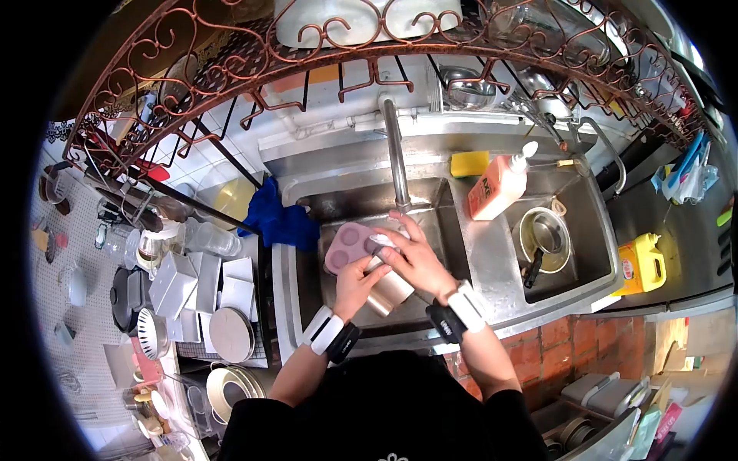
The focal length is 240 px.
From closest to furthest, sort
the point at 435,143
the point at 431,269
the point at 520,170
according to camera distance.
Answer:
the point at 431,269 < the point at 520,170 < the point at 435,143

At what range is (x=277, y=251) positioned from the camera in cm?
59.8

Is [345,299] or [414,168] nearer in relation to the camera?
[345,299]

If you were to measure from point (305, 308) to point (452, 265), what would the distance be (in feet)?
1.55

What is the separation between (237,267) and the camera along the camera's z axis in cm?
55.9

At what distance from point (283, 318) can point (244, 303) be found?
0.372 ft

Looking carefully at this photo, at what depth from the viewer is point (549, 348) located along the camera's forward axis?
1070 mm

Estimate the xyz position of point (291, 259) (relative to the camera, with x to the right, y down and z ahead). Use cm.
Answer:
(-26.6, 4.6, 59.8)

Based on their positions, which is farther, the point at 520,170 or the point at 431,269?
the point at 520,170

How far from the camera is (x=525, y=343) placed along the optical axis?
3.854ft

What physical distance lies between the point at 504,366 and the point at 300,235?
576mm

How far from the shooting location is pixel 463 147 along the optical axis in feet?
2.24

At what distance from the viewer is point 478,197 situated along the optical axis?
54.7 centimetres

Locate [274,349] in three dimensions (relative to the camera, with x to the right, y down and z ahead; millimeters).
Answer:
(-354, 326, 607)

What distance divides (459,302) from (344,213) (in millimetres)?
623

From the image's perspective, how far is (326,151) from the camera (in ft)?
2.21

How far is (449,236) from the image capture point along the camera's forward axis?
2.639 ft

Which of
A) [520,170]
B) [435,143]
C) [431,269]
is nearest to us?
[431,269]

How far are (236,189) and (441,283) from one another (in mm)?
690

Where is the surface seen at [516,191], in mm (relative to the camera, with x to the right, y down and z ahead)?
(267, -109, 444)

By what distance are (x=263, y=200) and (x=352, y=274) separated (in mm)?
407

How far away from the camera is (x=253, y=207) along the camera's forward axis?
1.934 feet

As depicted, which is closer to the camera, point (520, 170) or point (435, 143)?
point (520, 170)
